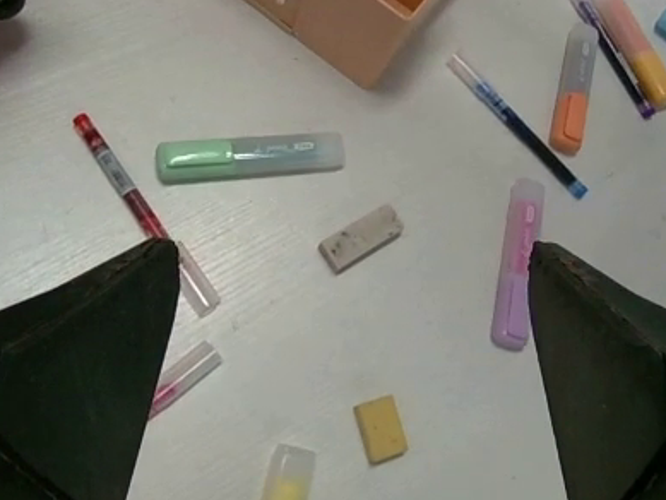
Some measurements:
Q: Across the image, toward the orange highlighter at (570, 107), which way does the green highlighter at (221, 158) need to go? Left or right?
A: right
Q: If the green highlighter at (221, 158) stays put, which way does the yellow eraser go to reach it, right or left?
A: left
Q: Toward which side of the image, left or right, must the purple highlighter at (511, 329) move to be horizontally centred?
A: left
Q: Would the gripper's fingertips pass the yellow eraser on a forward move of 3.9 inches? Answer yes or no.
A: Yes
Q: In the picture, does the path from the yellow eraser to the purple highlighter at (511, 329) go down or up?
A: up
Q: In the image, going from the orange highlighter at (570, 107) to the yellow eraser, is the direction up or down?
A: down
